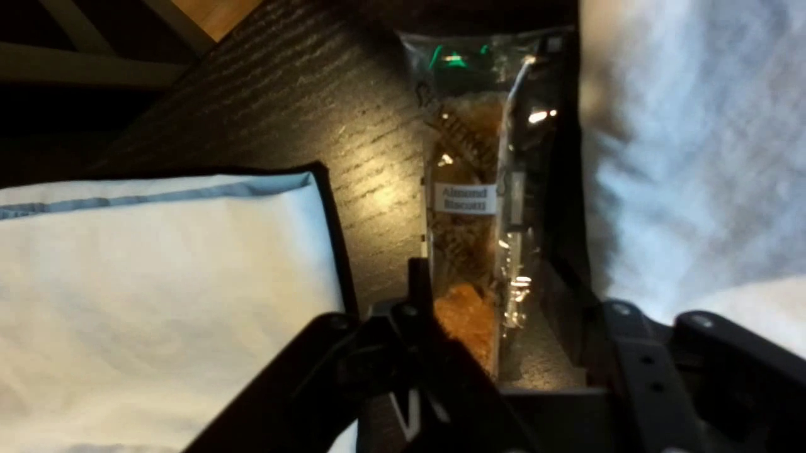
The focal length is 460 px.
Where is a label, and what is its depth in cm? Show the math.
Location: (460, 199)
Opposite edges: (434, 198), (496, 200)
Size in pixels = sqrt((496 - 434)^2 + (200 - 198)^2) = 62 px
True size ≈ 2.0 cm
Depth = focal length * true size / size in pixels = 460 * 2.0 / 62 = 14.8 cm
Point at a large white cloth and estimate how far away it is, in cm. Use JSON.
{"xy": [164, 285], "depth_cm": 20.3}
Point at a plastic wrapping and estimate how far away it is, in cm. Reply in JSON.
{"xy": [485, 77], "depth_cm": 14.6}
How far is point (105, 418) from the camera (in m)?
0.23
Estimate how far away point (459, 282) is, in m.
0.17
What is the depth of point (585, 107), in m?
0.14
